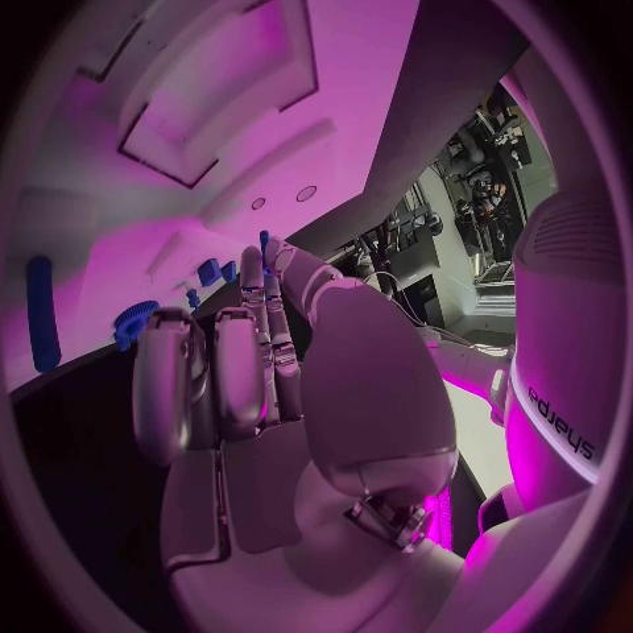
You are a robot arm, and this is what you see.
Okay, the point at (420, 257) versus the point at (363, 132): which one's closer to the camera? Closer: the point at (363, 132)
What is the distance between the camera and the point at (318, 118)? Roughly 8.5 centimeters from the viewpoint.
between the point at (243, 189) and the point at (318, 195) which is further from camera It's the point at (318, 195).
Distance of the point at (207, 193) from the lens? 9.6 centimeters from the camera.
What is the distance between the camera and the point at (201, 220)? The point at (201, 220) sits about 11.4 centimeters away.
